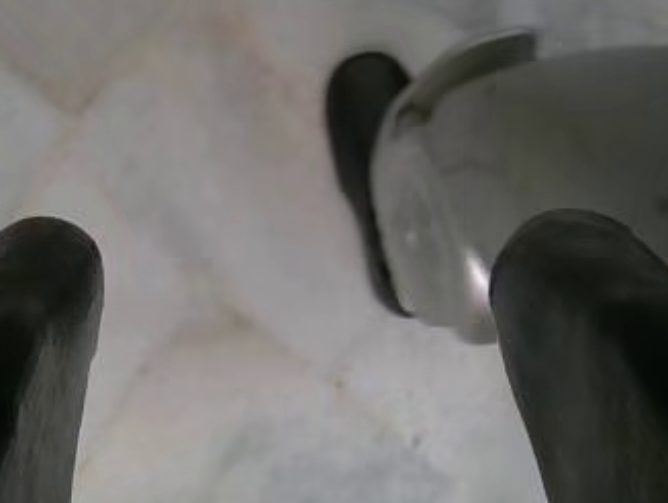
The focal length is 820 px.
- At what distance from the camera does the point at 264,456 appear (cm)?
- Roughly 62.6 centimetres.
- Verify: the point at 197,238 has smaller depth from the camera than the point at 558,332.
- Nope.
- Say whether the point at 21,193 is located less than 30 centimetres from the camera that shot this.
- Nope.
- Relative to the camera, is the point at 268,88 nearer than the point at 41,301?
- Nope.
